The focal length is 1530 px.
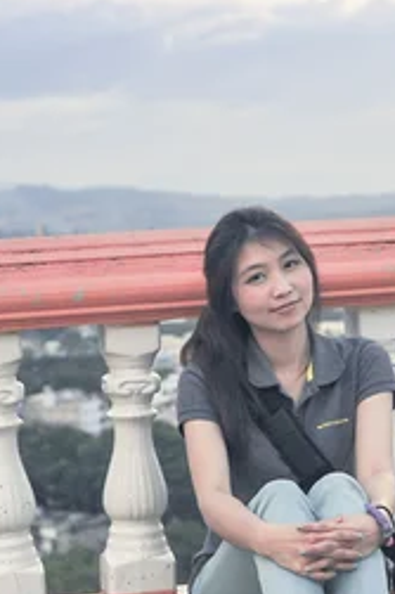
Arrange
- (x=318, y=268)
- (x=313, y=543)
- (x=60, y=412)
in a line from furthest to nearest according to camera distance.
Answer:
(x=60, y=412) → (x=318, y=268) → (x=313, y=543)

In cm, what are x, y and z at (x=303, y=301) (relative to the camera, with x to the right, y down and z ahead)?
(26, 1, 374)

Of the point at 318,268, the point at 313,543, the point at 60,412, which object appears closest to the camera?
the point at 313,543

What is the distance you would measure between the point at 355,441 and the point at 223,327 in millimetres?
426

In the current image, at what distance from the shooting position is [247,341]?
3.83 meters

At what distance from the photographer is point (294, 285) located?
3.71 metres

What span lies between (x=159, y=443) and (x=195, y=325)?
405 mm

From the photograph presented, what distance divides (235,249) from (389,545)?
794 millimetres

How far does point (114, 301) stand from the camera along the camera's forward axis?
386 cm

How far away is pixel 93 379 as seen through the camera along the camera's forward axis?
4157 millimetres

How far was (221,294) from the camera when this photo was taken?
12.4ft

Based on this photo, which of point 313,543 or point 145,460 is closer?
point 313,543

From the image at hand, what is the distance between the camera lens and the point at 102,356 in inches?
157

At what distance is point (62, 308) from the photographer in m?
3.83

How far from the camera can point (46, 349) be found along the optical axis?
22.6 ft

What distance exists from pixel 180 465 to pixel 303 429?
0.44 metres

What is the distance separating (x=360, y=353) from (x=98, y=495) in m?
0.88

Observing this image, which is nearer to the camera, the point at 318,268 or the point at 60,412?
the point at 318,268

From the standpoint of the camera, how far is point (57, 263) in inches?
153

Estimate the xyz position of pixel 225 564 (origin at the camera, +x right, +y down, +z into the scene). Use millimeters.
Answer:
(67, 623, 3615)

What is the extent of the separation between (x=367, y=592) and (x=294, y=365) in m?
0.69

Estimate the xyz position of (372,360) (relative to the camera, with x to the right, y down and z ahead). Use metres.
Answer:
(0.43, 0.16, 3.80)
